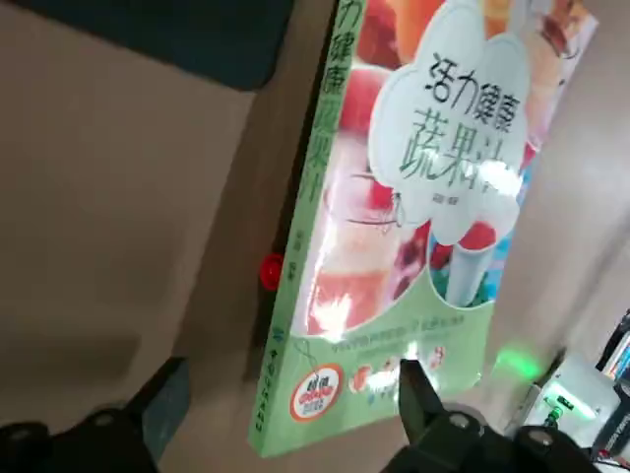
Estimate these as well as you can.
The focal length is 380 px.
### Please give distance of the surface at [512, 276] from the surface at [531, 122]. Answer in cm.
19.7

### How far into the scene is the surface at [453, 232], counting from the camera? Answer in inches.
8.2

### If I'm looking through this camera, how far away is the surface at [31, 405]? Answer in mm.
128

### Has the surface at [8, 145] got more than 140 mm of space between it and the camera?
No.

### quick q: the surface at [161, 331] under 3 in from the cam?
No.

